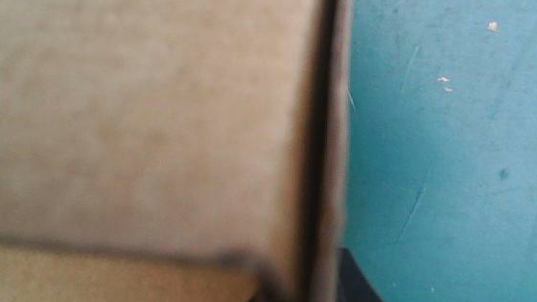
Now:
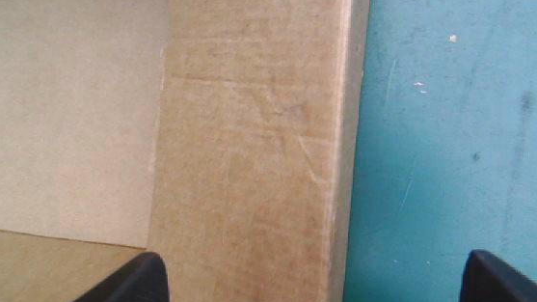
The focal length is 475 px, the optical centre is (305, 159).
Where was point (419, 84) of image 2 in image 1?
[444, 80]
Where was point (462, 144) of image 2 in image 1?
[488, 157]
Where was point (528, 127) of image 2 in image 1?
out of view
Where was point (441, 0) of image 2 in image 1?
out of view
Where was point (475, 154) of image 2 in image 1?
[503, 171]
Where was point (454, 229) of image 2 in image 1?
[467, 255]
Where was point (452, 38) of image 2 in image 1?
[492, 25]
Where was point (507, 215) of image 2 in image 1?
[532, 245]
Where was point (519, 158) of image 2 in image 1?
out of view
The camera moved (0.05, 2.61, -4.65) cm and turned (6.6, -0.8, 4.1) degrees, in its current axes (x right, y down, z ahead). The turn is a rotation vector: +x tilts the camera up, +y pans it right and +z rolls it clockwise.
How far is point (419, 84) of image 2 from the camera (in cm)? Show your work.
In image 1: (444, 80)
Lens distortion: small
Corrected for the turn = (444, 80) rotated by (-6.6, 0.8, -4.1) degrees = (445, 125)
Shift in y = 125 − 84 = 41 px
Pixels from centre = 125 − 159 = -34 px
Depth = (focal length × move down − pixels from centre × move ahead) ÷ shift = (475 × 2.61 − (-34) × (-4.65)) ÷ 41 = (1239.75 − 158.1) ÷ 41 = 1081.65 ÷ 41 = 26.4 cm
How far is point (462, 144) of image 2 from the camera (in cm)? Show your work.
In image 1: (488, 157)
Lens distortion: small
Corrected for the turn = (488, 157) rotated by (-6.6, 0.8, -4.1) degrees = (498, 199)
Shift in y = 199 − 144 = 55 px
Pixels from centre = 199 − 159 = 40 px
Depth = (focal length × move down − pixels from centre × move ahead) ÷ shift = (475 × 2.61 − 40 × (-4.65)) ÷ 55 = (1239.75 − (-186)) ÷ 55 = 1425.75 ÷ 55 = 25.9 cm
